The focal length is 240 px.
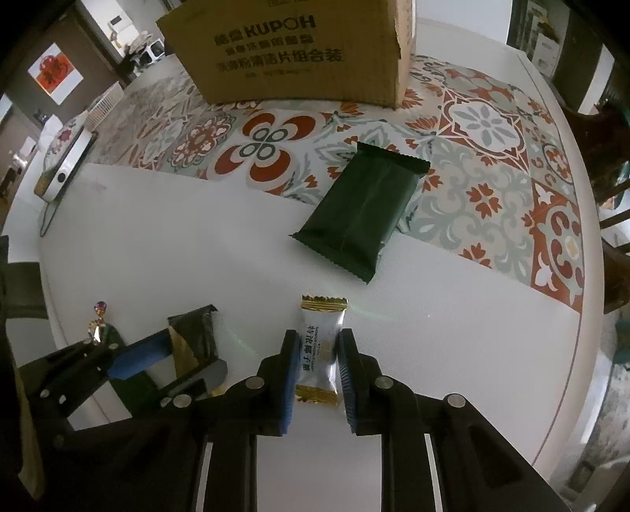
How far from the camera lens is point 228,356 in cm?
13.6

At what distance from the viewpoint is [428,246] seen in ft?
0.436

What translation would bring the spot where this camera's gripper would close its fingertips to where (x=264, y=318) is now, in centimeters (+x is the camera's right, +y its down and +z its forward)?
(-3.3, -0.8, 1.0)

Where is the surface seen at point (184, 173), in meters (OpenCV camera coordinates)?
(-0.131, -0.096, 0.199)

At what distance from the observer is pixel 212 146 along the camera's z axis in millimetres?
202

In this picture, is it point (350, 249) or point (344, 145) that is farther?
point (344, 145)

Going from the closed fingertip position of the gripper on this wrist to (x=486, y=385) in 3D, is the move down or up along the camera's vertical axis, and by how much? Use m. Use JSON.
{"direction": "down", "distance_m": 0.028}

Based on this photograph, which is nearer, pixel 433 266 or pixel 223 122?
pixel 433 266

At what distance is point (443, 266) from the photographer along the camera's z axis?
0.420 feet

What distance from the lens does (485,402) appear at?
0.099m

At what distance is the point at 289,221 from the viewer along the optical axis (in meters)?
0.156

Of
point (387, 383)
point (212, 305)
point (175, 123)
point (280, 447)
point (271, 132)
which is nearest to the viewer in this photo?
point (387, 383)

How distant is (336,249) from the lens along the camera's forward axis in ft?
0.443

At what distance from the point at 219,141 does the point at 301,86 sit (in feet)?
0.316

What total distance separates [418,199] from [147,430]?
0.178m

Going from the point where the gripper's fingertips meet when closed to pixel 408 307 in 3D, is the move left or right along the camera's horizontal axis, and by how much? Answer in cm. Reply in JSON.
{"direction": "right", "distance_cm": 4.8}

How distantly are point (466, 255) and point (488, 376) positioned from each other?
73 mm

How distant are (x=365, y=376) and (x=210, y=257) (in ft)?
0.429

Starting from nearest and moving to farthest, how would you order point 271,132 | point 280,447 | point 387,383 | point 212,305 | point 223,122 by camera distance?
point 387,383
point 280,447
point 212,305
point 271,132
point 223,122

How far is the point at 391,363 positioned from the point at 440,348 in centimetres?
2.8

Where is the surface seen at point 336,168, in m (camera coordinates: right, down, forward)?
(0.012, -0.073, 0.162)

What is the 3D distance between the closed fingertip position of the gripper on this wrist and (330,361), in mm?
15

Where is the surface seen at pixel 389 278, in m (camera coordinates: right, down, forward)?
(0.040, 0.004, 0.132)

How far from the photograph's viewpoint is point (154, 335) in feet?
0.413

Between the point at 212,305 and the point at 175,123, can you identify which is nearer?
the point at 212,305

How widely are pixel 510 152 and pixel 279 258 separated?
210 mm

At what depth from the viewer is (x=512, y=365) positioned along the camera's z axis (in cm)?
10.1
